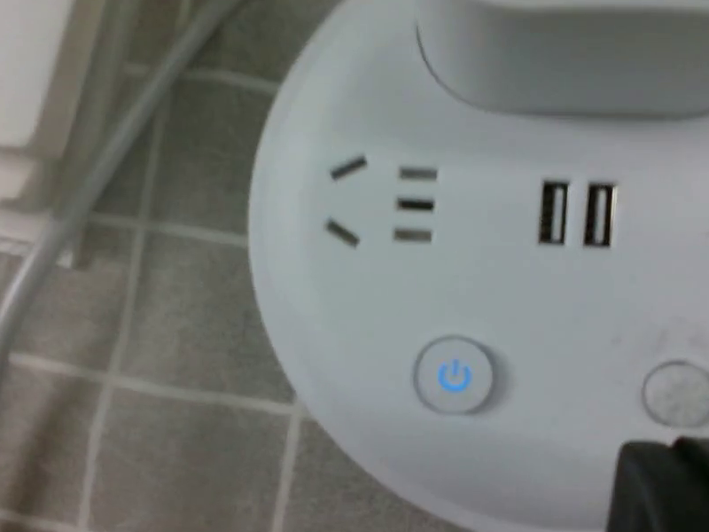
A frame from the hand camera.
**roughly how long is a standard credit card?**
about 8.6 cm

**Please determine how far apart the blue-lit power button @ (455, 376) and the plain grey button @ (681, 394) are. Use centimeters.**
4.3 centimetres or so.

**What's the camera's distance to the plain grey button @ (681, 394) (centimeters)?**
It's roughly 15.0 centimetres from the lens.

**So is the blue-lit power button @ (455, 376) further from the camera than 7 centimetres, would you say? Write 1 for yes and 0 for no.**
1

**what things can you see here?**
a round white power strip with sockets, usb ports and two buttons, a white block plugged in on top, a grey cable, a white object at the left and a bit of a black gripper.

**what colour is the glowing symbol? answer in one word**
blue

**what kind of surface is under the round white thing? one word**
tiles

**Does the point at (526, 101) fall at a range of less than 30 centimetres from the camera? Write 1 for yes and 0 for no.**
1

